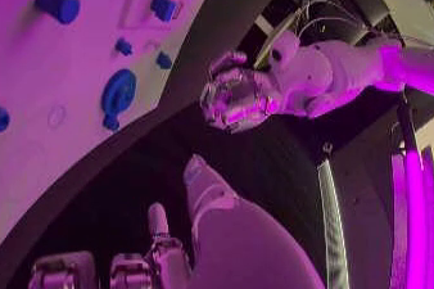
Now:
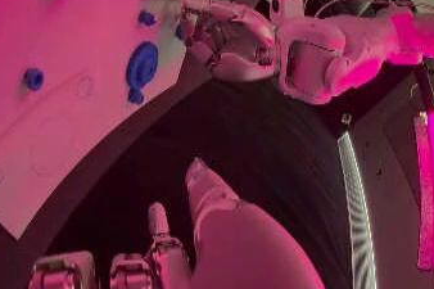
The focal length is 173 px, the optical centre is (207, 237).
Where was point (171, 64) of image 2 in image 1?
[150, 91]
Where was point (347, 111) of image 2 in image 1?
[328, 140]
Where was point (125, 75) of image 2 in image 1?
[100, 102]
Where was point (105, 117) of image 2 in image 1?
[78, 144]
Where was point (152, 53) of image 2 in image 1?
[129, 80]
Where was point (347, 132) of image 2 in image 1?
[327, 161]
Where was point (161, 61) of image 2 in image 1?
[139, 87]
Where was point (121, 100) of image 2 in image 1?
[95, 127]
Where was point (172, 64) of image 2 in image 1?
[152, 91]
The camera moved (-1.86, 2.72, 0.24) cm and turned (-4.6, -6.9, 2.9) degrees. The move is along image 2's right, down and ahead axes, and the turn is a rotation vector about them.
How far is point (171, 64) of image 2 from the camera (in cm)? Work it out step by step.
Match in image 1: (150, 91)
Lens distortion: too large to triangulate
Depth ≈ 28.3 cm
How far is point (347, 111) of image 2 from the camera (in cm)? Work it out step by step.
Match in image 1: (328, 140)
Lens distortion: too large to triangulate
Depth ≈ 178.7 cm
